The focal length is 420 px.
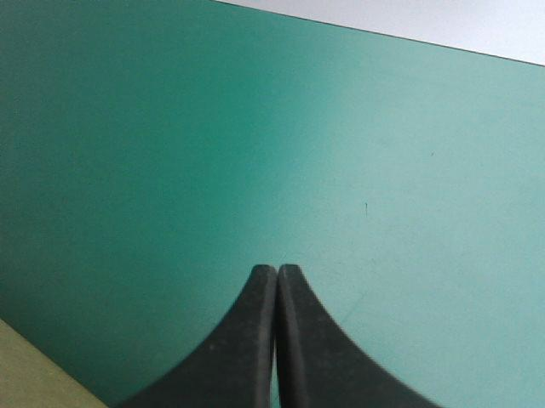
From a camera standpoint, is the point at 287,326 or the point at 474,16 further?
the point at 474,16

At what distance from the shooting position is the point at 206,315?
0.408m

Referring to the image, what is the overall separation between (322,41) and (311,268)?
0.936 feet

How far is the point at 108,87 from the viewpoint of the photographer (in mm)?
537

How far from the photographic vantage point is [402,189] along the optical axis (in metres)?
0.435

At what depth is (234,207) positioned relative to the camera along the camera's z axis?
45.0cm

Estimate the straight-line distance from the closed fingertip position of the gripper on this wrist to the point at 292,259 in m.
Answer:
0.301

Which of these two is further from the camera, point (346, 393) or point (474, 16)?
point (474, 16)

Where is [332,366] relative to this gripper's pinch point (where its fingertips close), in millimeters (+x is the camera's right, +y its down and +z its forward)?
(9, -1, -51)

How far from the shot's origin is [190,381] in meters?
0.066

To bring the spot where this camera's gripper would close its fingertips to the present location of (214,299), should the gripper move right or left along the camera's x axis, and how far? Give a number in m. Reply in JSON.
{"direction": "left", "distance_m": 0.058}

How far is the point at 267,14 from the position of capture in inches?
21.81

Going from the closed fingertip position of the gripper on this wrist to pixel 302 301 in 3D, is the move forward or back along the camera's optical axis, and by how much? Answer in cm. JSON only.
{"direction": "back", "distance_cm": 2.7}

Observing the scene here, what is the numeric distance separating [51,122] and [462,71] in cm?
49.4

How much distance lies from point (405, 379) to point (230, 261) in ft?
0.628

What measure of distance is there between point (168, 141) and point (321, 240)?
0.214m

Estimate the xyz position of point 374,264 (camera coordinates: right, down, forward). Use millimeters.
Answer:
(99, 78, 407)

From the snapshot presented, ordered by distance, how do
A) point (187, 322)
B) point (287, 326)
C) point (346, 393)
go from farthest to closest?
point (187, 322) > point (287, 326) > point (346, 393)

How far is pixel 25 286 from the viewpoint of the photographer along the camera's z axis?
0.444 meters

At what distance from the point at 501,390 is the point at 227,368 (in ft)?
1.228

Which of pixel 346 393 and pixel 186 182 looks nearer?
pixel 346 393

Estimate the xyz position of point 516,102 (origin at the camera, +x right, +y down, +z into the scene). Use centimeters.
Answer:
(26.4, -8.9, 45.8)

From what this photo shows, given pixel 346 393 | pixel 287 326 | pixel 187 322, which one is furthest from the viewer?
pixel 187 322

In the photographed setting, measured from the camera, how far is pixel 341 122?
1.558 feet

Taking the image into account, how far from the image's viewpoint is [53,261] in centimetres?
45.1

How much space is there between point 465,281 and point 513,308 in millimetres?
44

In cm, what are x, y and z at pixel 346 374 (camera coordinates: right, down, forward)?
(1.2, 3.1, 6.9)
